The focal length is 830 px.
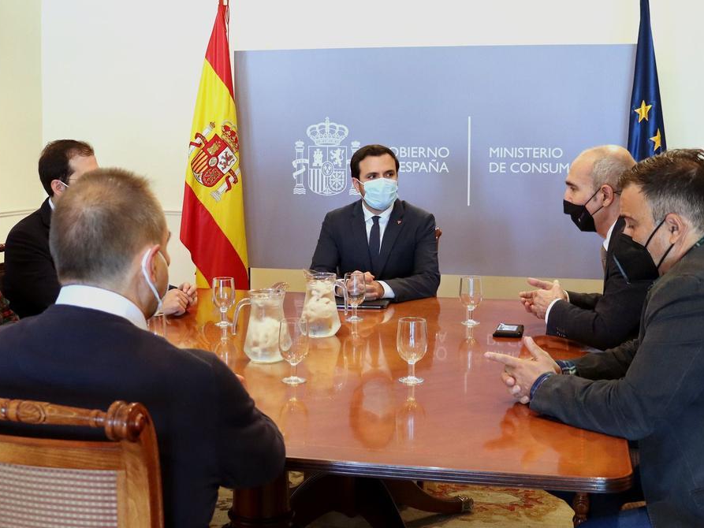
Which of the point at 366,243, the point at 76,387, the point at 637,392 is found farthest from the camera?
the point at 366,243

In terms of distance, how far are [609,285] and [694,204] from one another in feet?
2.51

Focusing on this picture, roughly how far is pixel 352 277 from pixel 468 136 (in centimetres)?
218

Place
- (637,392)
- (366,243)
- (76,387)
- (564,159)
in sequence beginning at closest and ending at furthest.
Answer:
(76,387) < (637,392) < (366,243) < (564,159)

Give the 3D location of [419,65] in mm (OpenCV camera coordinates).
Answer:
(400, -1170, 4874)

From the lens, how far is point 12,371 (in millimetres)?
1362

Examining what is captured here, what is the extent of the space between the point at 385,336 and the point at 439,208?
2.42 meters

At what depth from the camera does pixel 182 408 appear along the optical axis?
4.33ft

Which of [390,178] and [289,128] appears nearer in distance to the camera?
[390,178]

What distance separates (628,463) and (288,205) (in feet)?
12.2

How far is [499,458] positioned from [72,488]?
776 mm

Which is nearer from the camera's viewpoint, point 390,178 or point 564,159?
point 390,178

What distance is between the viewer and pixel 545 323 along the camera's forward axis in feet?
9.43

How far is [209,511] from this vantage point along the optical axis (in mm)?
1387

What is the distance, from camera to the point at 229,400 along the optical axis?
137 centimetres

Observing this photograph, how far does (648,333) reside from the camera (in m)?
1.74

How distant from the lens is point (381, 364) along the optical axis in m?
2.25

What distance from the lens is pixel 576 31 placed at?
4.91 m

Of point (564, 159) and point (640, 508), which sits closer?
point (640, 508)

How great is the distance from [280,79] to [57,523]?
408 centimetres

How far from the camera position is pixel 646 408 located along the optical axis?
1.69 meters

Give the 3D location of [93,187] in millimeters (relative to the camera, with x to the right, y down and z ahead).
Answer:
(-454, -135, 1446)

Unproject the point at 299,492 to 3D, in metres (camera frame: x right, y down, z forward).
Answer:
(-0.17, 0.73, 2.64)
